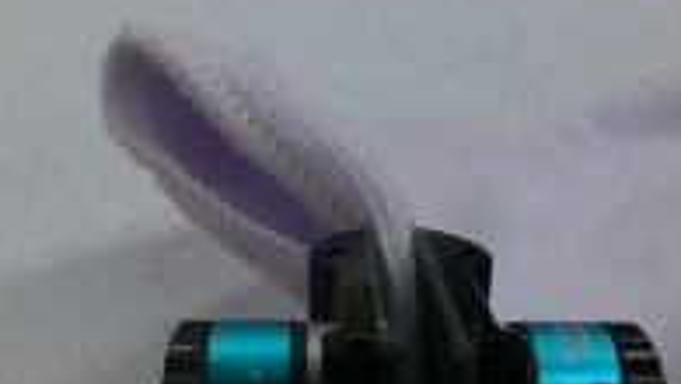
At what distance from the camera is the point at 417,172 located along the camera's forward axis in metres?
0.217

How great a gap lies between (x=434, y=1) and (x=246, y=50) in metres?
0.105

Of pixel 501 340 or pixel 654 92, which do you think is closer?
pixel 501 340

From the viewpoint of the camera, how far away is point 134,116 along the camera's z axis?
16.1cm

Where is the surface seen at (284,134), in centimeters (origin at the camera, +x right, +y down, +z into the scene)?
(-0.9, -0.9, 12.6)

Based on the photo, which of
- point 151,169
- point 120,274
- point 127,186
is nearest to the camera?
point 151,169

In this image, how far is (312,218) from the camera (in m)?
0.140

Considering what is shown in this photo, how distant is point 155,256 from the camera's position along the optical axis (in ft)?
0.648

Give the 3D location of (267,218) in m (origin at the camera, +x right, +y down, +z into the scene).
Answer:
(-0.015, 0.006, 0.154)

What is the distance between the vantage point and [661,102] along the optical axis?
0.874 ft

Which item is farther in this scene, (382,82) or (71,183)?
(382,82)

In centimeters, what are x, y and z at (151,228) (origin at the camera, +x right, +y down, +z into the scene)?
(-5.1, 1.0, 20.4)

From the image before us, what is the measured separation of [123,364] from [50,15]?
0.139 meters

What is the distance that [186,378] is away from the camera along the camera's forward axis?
0.265ft

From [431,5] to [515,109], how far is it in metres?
0.070

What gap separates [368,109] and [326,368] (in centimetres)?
19.8

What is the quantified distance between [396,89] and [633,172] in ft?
0.291

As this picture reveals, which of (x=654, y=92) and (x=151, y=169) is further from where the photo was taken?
(x=654, y=92)

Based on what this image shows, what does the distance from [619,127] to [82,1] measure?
0.621 ft

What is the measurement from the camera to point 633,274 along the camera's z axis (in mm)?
215

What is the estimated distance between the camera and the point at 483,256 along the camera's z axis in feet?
0.338

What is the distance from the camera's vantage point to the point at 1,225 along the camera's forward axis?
0.625 feet

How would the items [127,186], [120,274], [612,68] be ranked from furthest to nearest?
[612,68], [127,186], [120,274]
